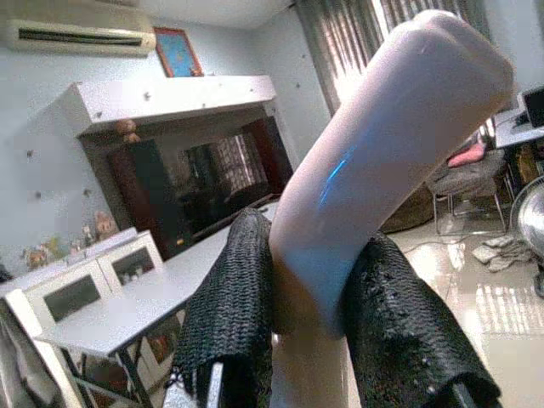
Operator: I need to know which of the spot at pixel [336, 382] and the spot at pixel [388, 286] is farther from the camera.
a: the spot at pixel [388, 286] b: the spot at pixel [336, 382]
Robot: b
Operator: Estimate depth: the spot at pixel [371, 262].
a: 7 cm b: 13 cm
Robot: a
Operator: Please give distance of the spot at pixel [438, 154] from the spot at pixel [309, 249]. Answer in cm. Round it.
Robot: 3 cm
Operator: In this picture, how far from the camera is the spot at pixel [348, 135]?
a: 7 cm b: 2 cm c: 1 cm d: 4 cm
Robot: a
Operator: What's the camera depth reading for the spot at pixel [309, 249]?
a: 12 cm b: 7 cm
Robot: b
